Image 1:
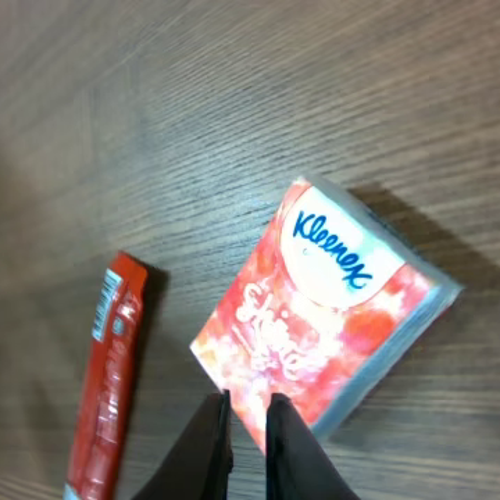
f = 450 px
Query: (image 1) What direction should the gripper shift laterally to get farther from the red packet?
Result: left
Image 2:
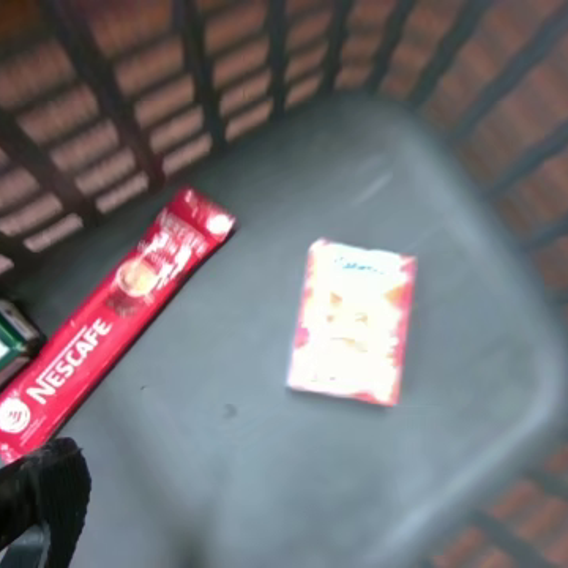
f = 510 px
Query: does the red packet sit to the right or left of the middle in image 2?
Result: left
